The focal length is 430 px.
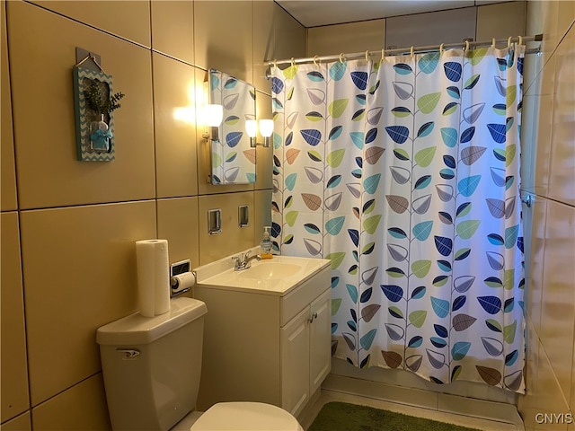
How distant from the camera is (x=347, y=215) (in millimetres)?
2525

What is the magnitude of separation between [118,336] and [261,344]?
672 millimetres

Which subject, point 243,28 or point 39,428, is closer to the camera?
point 39,428

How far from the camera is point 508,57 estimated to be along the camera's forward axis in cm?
217

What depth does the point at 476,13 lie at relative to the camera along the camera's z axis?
2701 millimetres

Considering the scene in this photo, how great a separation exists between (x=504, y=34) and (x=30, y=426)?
304cm

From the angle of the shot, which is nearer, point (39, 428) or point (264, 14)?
point (39, 428)

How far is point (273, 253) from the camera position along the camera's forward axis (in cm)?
268

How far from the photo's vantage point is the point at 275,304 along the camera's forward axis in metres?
1.87

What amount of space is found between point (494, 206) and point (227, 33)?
1645 mm

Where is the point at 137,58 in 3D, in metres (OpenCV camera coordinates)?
(-0.56, -0.58, 1.61)

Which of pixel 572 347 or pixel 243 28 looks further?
pixel 243 28

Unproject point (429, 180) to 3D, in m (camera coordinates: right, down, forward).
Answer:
(0.77, -0.19, 2.34)

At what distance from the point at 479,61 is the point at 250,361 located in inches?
73.8

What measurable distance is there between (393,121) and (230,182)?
962 millimetres

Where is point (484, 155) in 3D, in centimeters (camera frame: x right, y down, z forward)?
(103, -31, 225)

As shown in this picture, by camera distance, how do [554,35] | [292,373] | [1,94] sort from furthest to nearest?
1. [292,373]
2. [554,35]
3. [1,94]

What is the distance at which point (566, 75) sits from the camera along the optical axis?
4.53ft

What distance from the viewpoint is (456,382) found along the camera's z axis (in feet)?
8.27

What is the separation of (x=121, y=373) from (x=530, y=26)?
103 inches

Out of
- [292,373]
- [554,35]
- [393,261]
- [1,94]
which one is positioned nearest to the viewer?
[1,94]

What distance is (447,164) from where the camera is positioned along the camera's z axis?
2.30 m

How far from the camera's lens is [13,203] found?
3.90 ft
